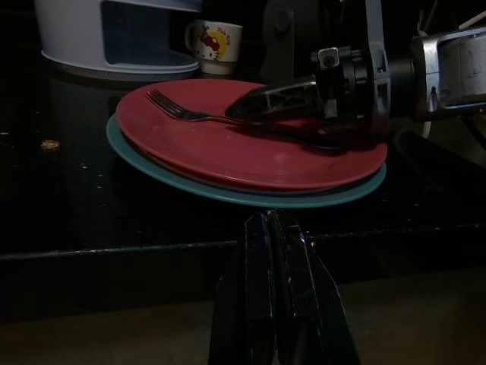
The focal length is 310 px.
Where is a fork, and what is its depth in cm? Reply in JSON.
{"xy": [169, 106], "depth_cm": 27.9}
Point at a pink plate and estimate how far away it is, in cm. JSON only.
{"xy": [213, 150], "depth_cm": 23.8}
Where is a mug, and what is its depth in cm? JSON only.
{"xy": [215, 42], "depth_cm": 50.6}
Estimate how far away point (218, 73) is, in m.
0.53
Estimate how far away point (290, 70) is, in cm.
40.8
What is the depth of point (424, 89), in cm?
20.4
